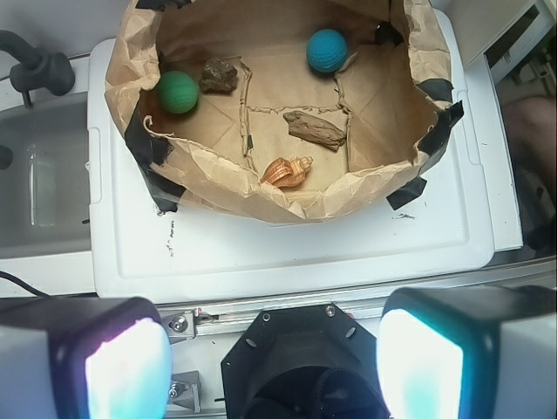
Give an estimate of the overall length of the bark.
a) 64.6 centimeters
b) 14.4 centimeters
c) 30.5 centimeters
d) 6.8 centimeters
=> d)
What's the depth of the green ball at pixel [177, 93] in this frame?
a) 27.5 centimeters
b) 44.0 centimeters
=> a)
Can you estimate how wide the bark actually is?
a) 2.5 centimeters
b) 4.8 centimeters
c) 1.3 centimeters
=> a)
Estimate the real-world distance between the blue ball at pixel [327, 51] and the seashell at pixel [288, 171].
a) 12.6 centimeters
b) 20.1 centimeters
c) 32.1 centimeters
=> a)
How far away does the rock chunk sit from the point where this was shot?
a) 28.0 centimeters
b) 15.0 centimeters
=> a)
